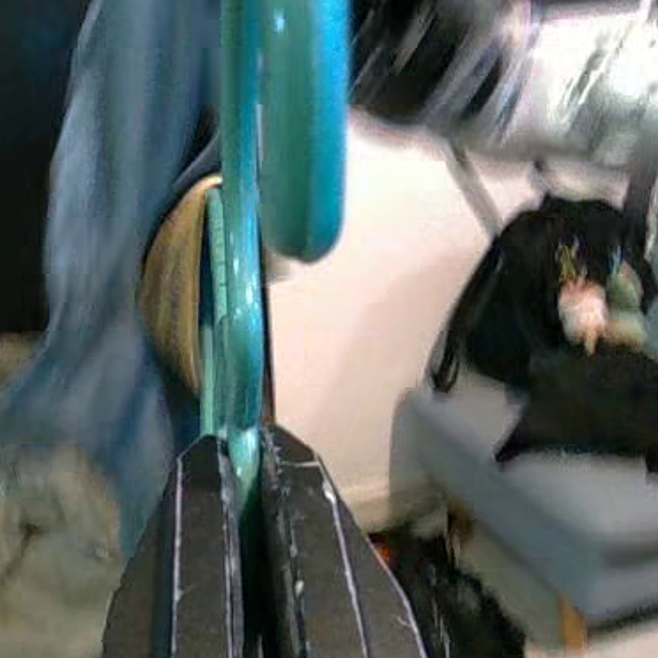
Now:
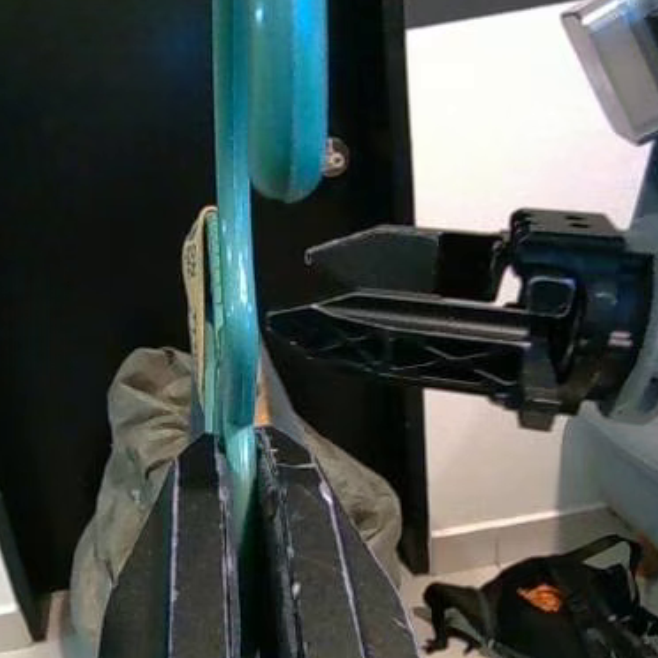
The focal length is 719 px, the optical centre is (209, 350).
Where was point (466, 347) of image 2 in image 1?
moved
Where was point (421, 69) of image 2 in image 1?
hidden
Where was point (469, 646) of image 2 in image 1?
hidden
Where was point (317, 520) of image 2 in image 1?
on the gripper
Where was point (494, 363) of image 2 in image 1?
moved
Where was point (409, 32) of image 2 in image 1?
hidden
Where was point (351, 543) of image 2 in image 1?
on the gripper
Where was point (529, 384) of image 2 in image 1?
moved
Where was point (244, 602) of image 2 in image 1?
on the gripper
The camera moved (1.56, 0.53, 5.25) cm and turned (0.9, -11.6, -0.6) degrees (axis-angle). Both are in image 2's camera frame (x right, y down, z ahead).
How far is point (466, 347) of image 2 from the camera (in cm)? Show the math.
Same point in image 1: it moved, so can't triangulate
Depth ≈ 19.9 cm
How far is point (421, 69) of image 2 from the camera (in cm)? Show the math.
Same point in image 1: hidden, so can't triangulate
Depth ≈ 108.1 cm
